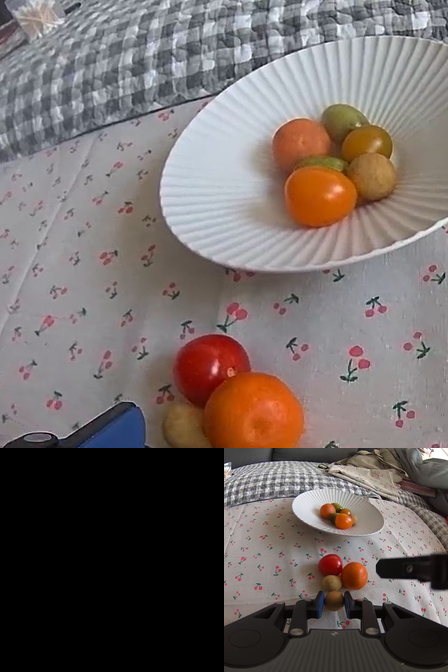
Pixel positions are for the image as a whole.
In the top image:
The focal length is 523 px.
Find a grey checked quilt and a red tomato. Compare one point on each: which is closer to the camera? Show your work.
Grey checked quilt: at (196, 2), depth ~ 45.3 cm
Red tomato: at (210, 367), depth ~ 23.4 cm
Compare the depths: 23.4 < 45.3
Closer to the camera: red tomato
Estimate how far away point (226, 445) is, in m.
0.208
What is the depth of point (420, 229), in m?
0.227
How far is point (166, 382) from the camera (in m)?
0.270
